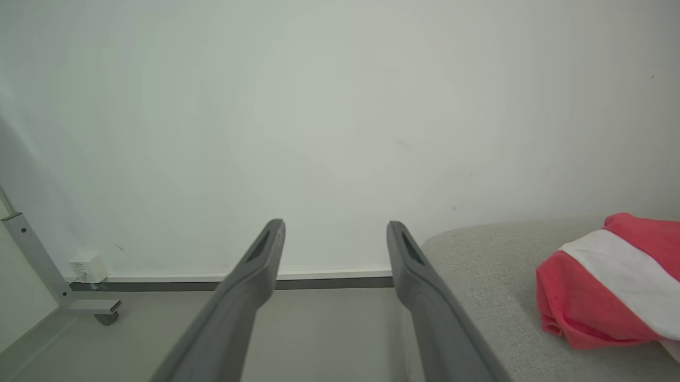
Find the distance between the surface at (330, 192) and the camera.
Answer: Roughly 26.7 inches
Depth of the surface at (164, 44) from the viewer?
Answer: Roughly 21.9 inches
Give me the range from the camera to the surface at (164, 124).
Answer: Roughly 25.0 inches
